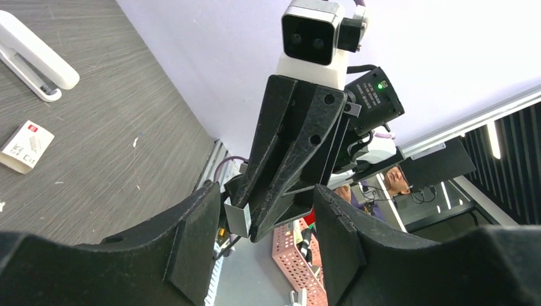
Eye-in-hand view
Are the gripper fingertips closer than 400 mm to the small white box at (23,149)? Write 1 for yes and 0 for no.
1
